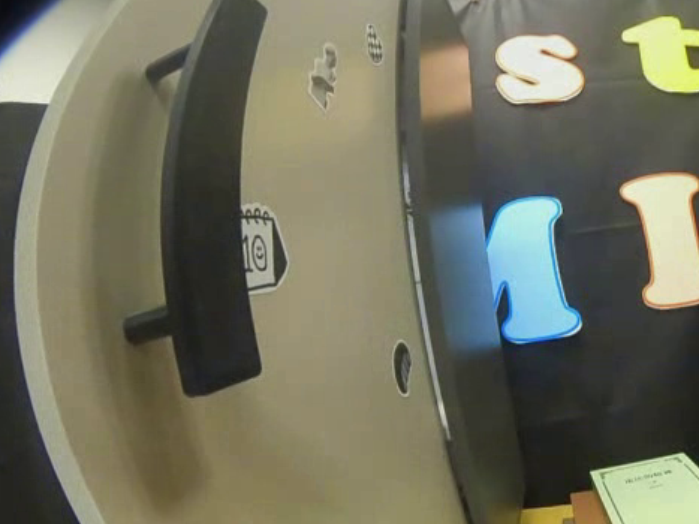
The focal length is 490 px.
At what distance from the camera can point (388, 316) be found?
34.3 cm

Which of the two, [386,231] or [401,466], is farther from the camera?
[386,231]

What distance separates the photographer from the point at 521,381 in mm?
777

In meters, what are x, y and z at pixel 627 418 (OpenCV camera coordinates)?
(0.488, 0.314, 0.696)

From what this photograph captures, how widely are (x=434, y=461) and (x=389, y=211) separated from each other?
0.752 ft

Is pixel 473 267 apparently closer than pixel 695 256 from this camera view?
Yes

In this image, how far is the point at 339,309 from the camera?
0.274 metres

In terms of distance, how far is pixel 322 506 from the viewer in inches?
7.87

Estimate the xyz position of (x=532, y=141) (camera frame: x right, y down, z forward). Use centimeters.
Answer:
(32.3, -27.6, 86.2)

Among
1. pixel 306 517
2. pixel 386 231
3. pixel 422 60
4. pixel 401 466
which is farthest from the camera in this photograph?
pixel 422 60

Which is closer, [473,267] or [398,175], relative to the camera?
[398,175]

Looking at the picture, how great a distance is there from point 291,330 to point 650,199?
31.42 inches

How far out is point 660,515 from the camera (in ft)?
1.323

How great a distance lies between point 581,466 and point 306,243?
759 millimetres

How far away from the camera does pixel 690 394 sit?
2.166 ft

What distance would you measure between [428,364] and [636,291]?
55.2 centimetres

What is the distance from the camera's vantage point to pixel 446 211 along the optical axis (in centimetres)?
48.5

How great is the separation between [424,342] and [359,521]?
20.8cm

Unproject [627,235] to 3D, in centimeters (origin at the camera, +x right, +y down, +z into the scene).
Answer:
(49.1, -7.2, 76.0)

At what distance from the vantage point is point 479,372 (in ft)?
1.632

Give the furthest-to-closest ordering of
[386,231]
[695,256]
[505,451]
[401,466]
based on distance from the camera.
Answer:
[695,256] > [505,451] > [386,231] > [401,466]

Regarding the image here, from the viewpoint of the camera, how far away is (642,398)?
0.693 m

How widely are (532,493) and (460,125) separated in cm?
72.6
